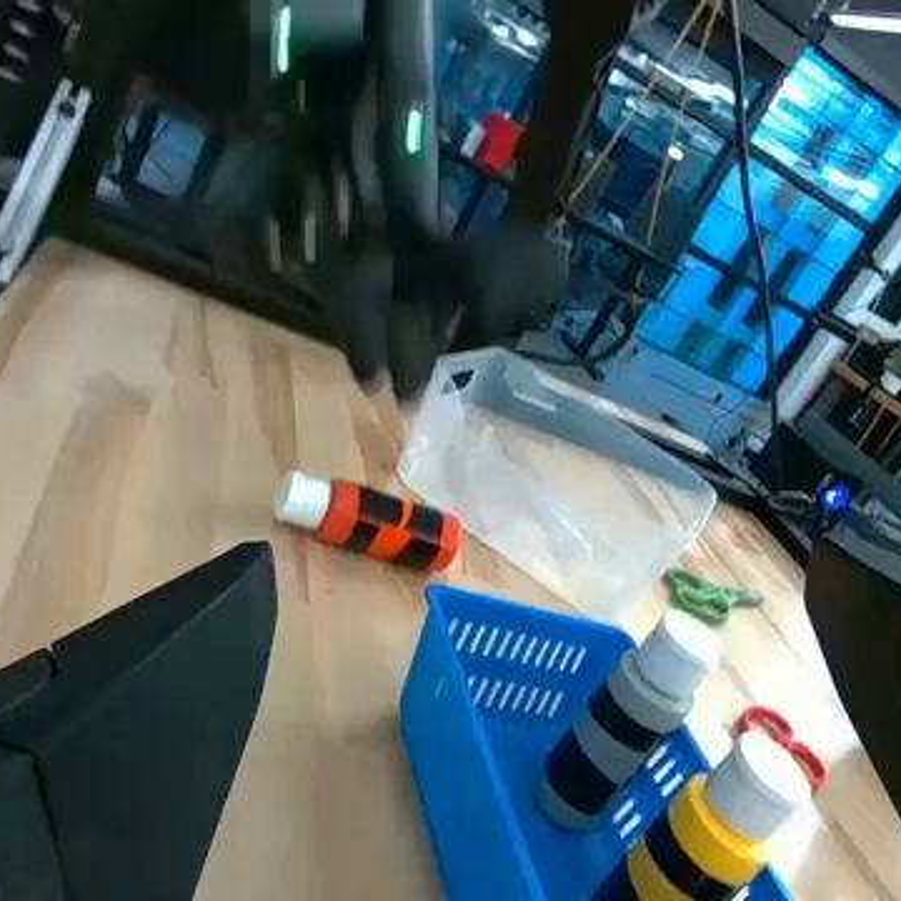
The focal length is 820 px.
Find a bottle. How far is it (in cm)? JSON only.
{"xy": [636, 709], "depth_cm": 31.2}
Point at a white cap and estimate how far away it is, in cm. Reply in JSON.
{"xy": [759, 789], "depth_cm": 25.7}
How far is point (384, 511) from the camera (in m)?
0.427
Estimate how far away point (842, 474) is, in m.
3.594
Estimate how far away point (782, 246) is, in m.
4.751
